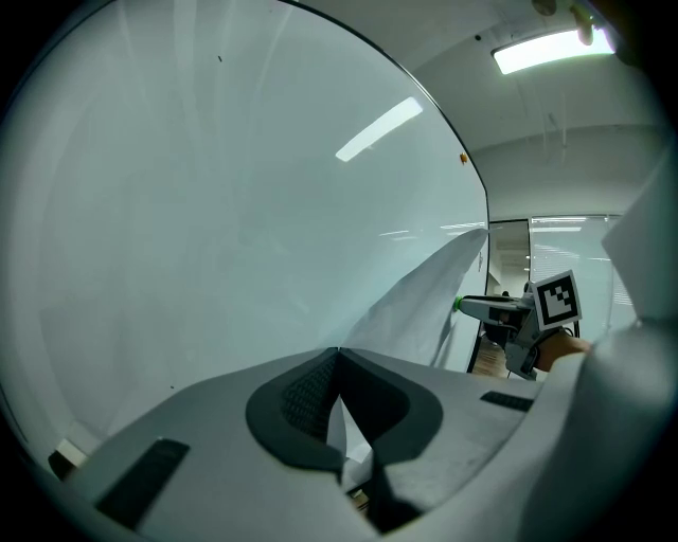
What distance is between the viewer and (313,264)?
110 millimetres

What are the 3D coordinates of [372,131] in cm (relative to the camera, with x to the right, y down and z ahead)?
(3.4, -14.3, 13.2)

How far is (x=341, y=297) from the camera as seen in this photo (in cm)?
12.4

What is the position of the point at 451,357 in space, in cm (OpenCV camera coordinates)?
(26.1, 20.1, 29.9)

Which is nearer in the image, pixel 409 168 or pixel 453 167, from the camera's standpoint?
pixel 409 168

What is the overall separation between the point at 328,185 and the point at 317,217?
2.8 cm

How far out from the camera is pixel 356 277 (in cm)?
13.1

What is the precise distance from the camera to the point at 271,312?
0.316 ft

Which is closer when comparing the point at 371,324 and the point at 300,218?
the point at 300,218

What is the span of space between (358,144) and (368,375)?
0.178m

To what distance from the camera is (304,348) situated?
0.360ft

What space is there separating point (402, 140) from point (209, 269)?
0.772 feet

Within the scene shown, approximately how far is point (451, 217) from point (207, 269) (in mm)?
327

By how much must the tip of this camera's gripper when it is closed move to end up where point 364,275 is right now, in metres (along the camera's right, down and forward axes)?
(0.014, -0.049, 0.026)

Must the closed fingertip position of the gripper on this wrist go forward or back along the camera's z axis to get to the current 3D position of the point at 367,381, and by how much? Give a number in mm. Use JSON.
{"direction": "back", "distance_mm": 36}

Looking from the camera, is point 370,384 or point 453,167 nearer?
point 370,384

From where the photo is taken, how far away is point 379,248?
0.469ft

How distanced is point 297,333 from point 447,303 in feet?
0.841

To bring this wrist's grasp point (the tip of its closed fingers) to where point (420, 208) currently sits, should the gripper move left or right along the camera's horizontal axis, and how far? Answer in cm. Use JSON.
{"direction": "right", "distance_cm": 9.2}

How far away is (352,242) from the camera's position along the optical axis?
126 mm

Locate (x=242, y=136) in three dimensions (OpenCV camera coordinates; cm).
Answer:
(-6.3, -8.7, 7.5)

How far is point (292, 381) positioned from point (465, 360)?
601 mm

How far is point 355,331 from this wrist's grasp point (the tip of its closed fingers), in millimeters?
30

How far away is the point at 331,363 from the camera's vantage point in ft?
0.314

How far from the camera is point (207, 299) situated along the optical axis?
0.247 feet

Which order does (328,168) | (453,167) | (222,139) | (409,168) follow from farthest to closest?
1. (453,167)
2. (409,168)
3. (328,168)
4. (222,139)

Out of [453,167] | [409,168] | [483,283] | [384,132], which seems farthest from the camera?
[483,283]
